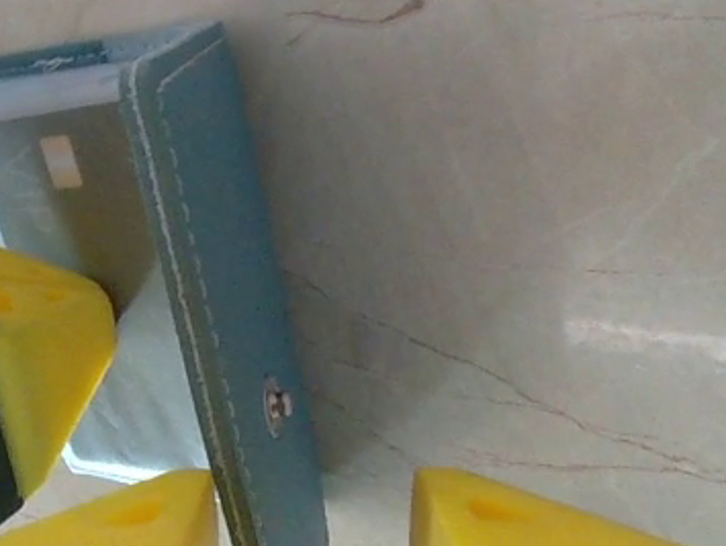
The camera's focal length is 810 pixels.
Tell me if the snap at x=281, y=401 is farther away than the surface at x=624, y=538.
yep

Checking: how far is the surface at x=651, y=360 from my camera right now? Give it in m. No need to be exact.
About 0.13 meters from the camera.

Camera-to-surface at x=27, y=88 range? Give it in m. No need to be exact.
Close to 0.16 meters.

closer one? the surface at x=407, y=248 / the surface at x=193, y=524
The surface at x=193, y=524.

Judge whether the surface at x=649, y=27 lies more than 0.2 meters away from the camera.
nope

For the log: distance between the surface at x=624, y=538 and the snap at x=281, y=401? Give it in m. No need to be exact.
It comes to 0.08 meters.

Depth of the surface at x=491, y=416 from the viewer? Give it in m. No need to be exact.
I'd estimate 0.15 meters.

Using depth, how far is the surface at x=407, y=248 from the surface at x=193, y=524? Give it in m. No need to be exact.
Just about 0.07 meters.

